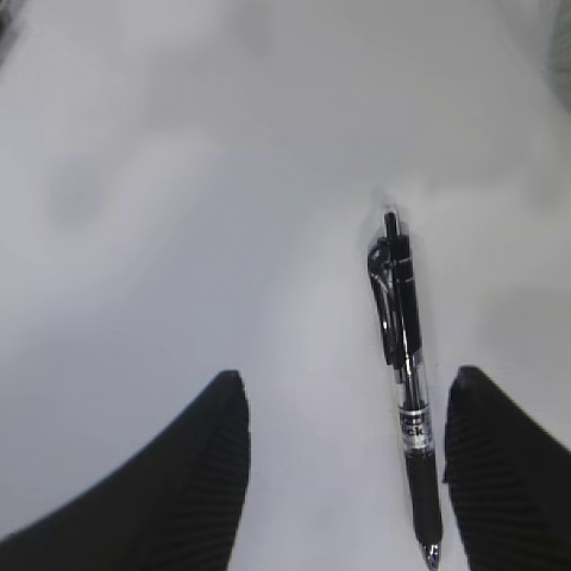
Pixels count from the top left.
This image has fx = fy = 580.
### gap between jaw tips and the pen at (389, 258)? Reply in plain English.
8.8 centimeters.

